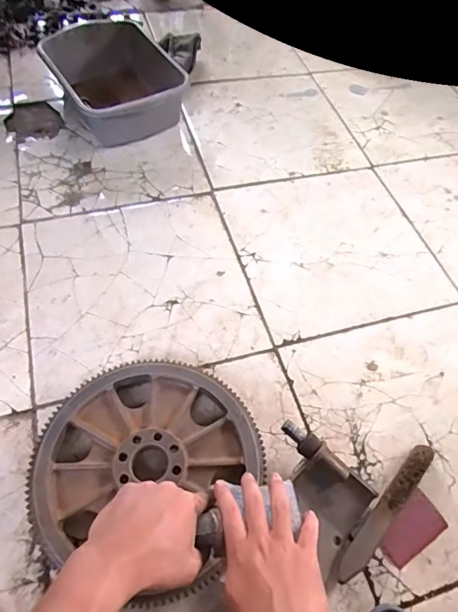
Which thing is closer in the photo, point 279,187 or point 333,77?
point 279,187

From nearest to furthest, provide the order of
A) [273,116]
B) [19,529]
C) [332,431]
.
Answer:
[19,529]
[332,431]
[273,116]

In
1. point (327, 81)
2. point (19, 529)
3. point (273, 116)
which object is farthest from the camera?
point (327, 81)

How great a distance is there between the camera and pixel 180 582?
14.70 inches

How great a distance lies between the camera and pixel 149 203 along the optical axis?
94.9cm

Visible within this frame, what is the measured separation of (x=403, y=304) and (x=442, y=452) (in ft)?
0.915

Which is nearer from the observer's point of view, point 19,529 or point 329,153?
point 19,529

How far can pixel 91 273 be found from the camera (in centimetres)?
84.9

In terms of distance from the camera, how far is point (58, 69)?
98.5 cm

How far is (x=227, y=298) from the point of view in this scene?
839 millimetres

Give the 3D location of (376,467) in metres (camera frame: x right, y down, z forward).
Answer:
(0.230, 0.250, 0.691)

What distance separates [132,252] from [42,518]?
1.608 ft

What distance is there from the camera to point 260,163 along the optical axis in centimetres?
102.6

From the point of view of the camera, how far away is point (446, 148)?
113.1 cm

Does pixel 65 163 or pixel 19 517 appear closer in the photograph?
pixel 19 517

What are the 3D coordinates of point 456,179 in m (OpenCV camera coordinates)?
(0.545, -0.303, 1.069)

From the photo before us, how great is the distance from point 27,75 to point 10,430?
0.901m

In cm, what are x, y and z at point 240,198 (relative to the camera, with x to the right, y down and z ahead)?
(2.6, -23.5, 97.1)

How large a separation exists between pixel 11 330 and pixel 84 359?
14.3cm

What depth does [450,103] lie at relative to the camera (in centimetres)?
123.3

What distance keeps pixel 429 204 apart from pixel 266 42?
699 millimetres

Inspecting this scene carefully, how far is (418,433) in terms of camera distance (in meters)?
0.720

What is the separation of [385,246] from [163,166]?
51.4cm
